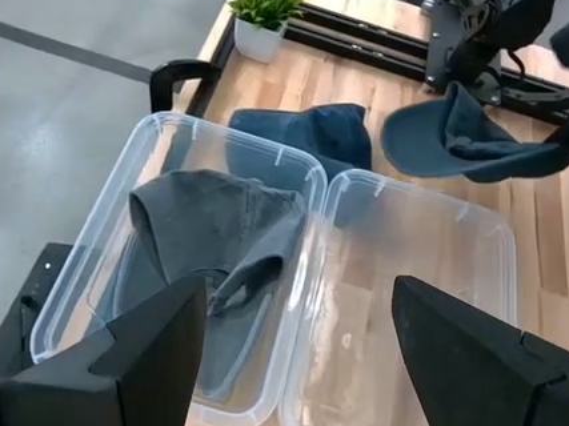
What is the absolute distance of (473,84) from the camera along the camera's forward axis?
698mm

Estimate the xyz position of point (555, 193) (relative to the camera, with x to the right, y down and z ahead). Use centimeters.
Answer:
(40.7, -2.9, 66.0)

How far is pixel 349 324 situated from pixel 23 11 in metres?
1.94

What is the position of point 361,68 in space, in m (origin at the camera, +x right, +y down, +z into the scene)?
(0.124, -0.233, 0.704)

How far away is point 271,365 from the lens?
1.081 ft

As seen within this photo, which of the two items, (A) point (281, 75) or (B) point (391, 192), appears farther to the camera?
(A) point (281, 75)

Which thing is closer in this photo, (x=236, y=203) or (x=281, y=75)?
(x=236, y=203)

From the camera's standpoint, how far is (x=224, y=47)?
2.142 feet

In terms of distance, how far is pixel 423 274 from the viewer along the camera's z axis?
0.56 meters

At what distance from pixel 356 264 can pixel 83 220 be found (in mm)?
1125

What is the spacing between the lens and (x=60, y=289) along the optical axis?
1.067 ft

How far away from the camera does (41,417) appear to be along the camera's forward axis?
0.125 ft

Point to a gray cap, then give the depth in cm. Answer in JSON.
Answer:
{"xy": [213, 238], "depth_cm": 46.0}

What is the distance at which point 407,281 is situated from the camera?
0.337 feet

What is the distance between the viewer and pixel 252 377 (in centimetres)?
36.6

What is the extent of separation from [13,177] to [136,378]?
5.274 feet

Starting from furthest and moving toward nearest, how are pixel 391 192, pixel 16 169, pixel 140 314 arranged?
pixel 16 169 > pixel 391 192 > pixel 140 314

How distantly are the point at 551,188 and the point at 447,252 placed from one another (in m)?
0.22
